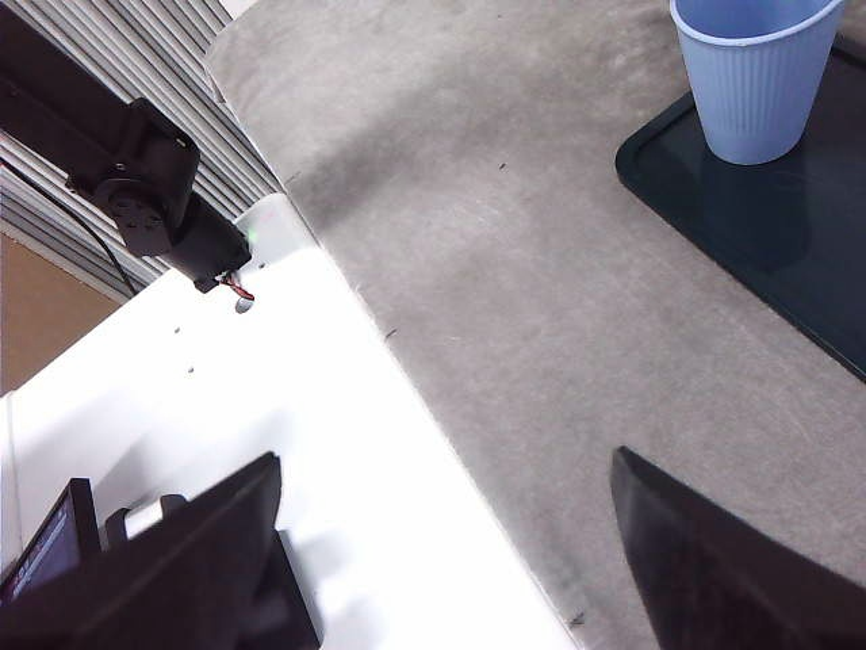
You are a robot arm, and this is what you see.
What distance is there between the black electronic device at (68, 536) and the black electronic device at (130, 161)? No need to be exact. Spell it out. twenty-nine centimetres
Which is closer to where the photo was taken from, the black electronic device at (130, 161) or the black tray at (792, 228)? the black tray
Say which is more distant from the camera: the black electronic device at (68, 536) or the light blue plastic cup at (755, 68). the black electronic device
